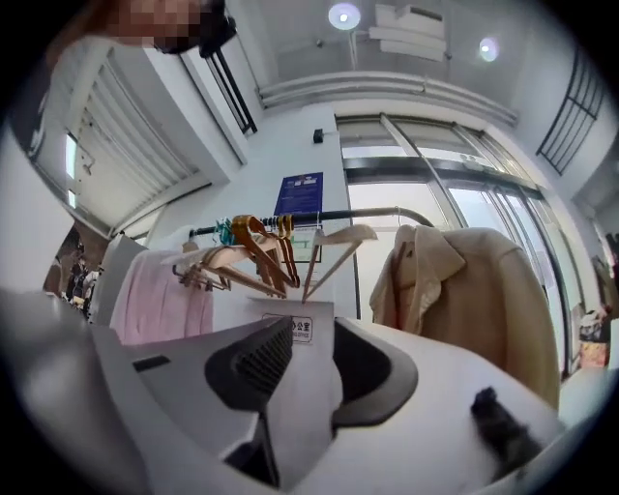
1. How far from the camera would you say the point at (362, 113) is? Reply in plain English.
Relative to the camera, the point at (362, 113) sits at a depth of 2303 millimetres.
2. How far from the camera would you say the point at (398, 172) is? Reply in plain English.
Relative to the camera, the point at (398, 172) sits at a depth of 1234 millimetres.
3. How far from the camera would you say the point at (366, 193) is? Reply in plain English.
Relative to the camera, the point at (366, 193) sits at a depth of 1329 millimetres.
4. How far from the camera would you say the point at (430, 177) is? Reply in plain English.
Relative to the camera, the point at (430, 177) sits at a depth of 1122 millimetres.
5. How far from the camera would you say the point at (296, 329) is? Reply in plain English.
Relative to the camera, the point at (296, 329) sits at a depth of 598 millimetres.
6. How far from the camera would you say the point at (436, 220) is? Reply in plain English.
Relative to the camera, the point at (436, 220) sits at a depth of 1025 millimetres.
